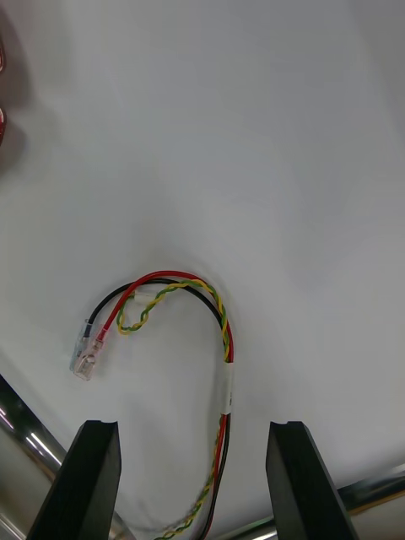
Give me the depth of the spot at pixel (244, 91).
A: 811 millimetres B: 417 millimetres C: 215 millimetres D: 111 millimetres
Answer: D
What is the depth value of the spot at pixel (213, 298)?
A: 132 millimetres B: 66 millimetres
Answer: A
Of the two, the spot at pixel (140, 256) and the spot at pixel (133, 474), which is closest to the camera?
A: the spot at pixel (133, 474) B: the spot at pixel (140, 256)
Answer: B
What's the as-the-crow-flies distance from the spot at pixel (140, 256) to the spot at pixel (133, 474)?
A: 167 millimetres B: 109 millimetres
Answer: B
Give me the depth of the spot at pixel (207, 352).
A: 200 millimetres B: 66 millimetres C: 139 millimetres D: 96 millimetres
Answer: C
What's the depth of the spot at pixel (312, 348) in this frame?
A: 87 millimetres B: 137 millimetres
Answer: B
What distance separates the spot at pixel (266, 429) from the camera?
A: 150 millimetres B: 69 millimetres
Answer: A
